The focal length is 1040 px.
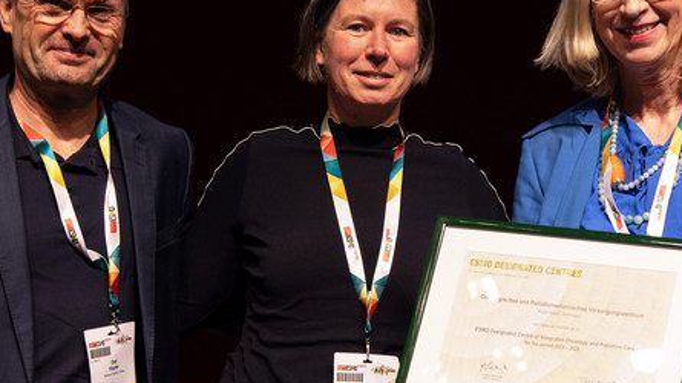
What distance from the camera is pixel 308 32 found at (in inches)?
90.6

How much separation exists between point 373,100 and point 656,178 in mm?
586

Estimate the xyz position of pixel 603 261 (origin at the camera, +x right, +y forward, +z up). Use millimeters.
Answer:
(431, 1720, -115)

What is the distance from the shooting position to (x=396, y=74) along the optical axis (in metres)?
2.17

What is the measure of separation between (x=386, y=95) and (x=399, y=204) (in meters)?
0.23

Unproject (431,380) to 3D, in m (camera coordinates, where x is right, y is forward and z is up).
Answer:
(0.15, 1.76, -0.32)

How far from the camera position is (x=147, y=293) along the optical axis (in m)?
1.99

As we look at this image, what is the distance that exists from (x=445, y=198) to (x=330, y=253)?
286mm

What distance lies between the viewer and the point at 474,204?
2231 millimetres

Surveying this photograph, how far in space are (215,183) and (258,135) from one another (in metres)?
0.14

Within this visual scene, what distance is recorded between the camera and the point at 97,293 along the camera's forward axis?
1.94 meters

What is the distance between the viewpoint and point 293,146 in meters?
2.22

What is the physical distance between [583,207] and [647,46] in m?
0.32

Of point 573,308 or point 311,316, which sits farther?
point 311,316

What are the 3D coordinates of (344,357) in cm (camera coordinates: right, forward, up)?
(1, 201, -32)

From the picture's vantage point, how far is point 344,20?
7.18ft

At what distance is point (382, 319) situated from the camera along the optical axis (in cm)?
206

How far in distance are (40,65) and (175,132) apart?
377 mm

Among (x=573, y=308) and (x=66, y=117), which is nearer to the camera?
(x=573, y=308)

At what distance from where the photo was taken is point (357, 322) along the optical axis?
205 cm

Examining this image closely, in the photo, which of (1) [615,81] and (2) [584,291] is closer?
(2) [584,291]
